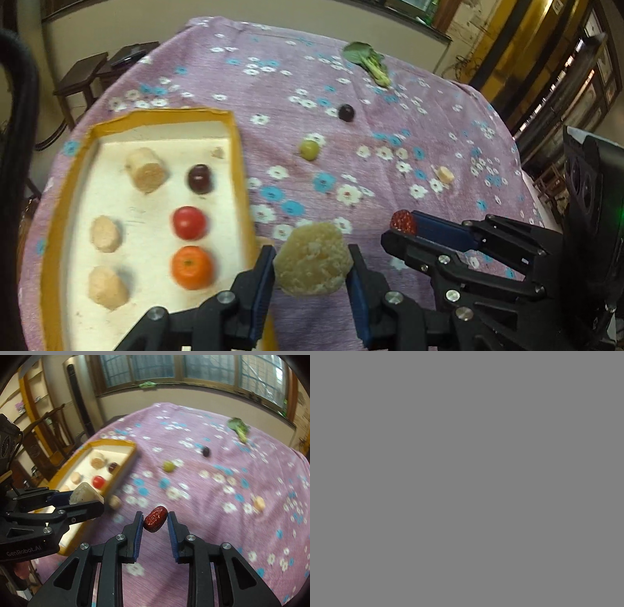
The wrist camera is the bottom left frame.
Query: Estimate the distance from the camera to point (59, 501). Measure in cm. Digits only.
Result: 11.0
Query: Estimate the distance from the camera to point (151, 542). Measure in cm. Digits only.
Result: 17.1
Query: Estimate the distance from the camera to the wrinkled red date at (156, 519). Measure in cm. Digits only.
Result: 11.1
Query: Estimate the distance from the camera to point (77, 396). Measure in cm. Digits only.
Result: 106.4
Query: Estimate the distance from the camera to point (190, 445). Measure in cm. Digits only.
Result: 32.1
